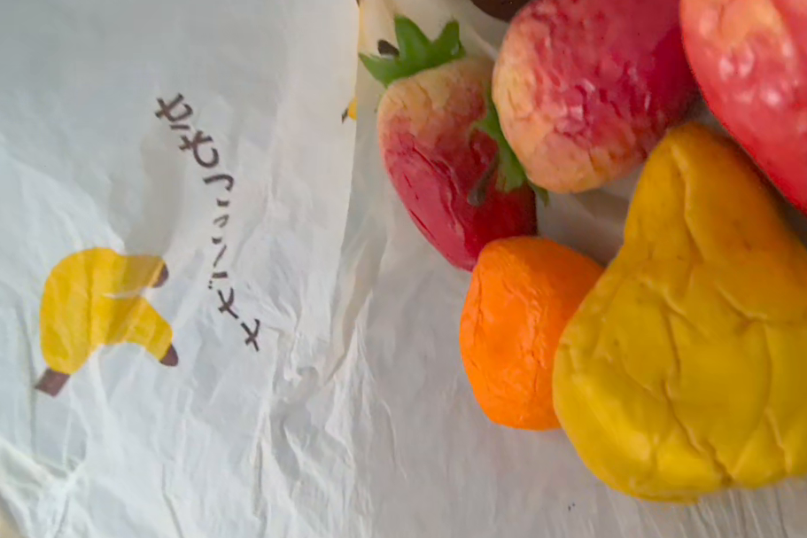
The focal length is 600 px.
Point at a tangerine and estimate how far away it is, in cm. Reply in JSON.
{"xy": [533, 280], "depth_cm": 17.9}
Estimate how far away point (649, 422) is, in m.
0.12
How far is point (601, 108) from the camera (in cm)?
15.3
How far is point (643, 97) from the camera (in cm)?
15.0
